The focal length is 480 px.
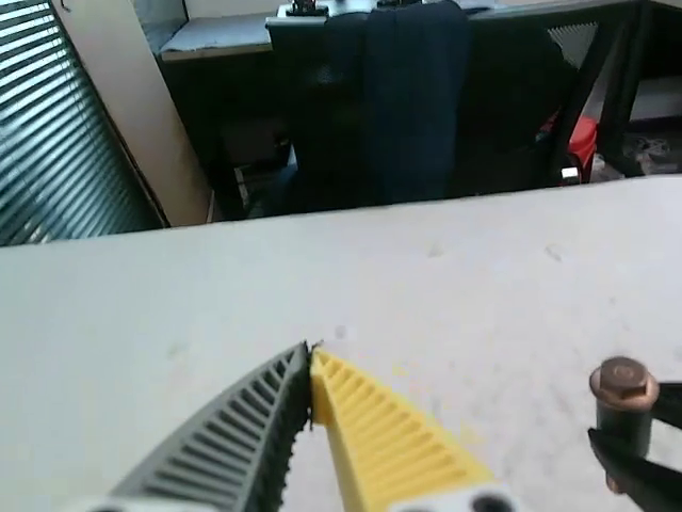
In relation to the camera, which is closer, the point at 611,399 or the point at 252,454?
the point at 252,454

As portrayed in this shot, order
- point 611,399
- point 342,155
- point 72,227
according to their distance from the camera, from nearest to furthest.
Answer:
point 611,399 < point 342,155 < point 72,227

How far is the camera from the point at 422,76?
56.2cm

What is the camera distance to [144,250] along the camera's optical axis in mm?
549

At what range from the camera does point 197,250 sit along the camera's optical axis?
538mm

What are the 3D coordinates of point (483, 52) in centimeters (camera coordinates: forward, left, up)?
(61.3, -17.9, 26.0)

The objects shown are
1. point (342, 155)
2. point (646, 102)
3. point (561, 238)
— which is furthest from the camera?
point (646, 102)

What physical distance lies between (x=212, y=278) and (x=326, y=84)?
313 millimetres

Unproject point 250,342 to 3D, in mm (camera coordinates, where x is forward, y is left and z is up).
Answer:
(407, 77, -72)

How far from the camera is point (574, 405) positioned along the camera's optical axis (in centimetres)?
32.5

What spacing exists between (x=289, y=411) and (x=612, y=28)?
0.747m

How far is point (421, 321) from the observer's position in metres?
0.407

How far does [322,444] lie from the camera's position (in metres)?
0.320

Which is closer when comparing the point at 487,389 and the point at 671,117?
the point at 487,389

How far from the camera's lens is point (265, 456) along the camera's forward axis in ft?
0.286

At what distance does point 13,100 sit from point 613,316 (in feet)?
3.174

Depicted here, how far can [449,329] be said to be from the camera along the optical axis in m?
0.397

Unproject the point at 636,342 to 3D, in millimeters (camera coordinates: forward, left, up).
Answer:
(366, -223, -64)

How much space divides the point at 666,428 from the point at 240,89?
1.889m

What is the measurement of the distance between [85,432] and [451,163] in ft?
1.575

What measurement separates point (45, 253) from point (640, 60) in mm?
2407

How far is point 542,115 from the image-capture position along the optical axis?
758 millimetres

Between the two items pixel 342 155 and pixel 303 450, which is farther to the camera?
pixel 342 155
